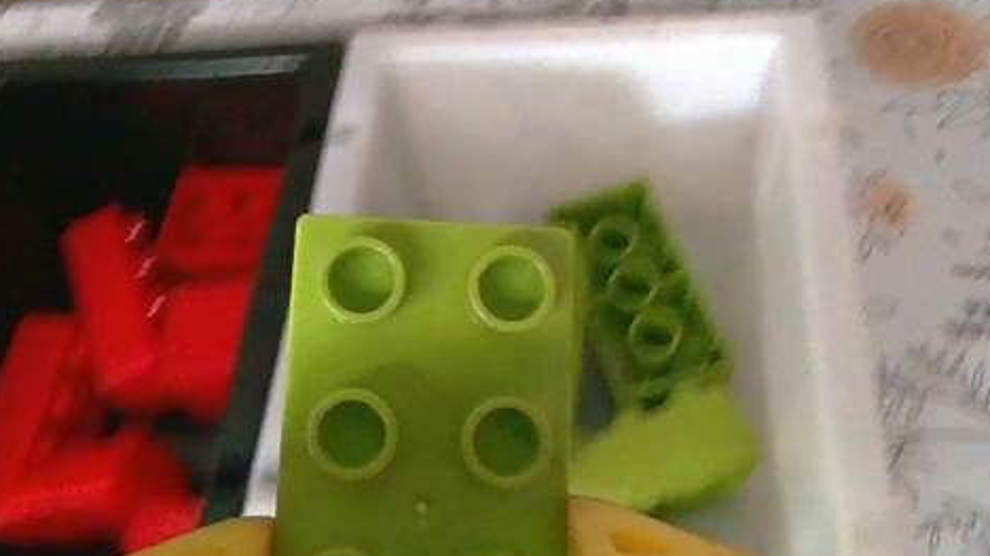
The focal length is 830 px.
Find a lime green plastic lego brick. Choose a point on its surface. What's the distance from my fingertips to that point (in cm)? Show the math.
Where the fingertips would meet: pixel (412, 552), depth: about 9.3 cm
Lime green plastic lego brick: pixel (422, 409), depth: about 8.5 cm
Ahead = object depth - fingertip depth = 8.5 - 9.3 = -0.8 cm
Right of the fingertips: about 0.1 cm
Down from the fingertips: about -1.8 cm
Straight-line distance = sqrt(ahead^2 + right^2 + down^2) = sqrt((-0.8)^2 + 0.1^2 + (-1.8)^2) = 2.0 cm
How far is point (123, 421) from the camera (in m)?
0.257
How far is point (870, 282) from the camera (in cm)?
24.3
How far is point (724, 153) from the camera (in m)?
0.230
